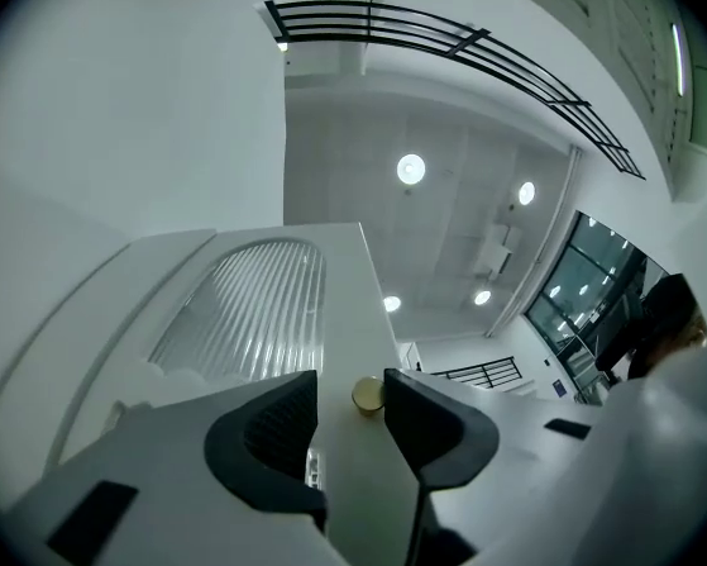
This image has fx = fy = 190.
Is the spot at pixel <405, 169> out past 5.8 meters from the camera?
Nope
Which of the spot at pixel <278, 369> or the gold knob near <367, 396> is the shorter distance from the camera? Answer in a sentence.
The gold knob near <367, 396> is in front.
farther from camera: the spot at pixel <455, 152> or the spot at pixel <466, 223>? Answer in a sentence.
The spot at pixel <466, 223> is further.
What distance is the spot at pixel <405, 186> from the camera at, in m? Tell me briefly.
4.32 meters, roughly.
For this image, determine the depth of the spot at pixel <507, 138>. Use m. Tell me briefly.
3.41 meters or so.
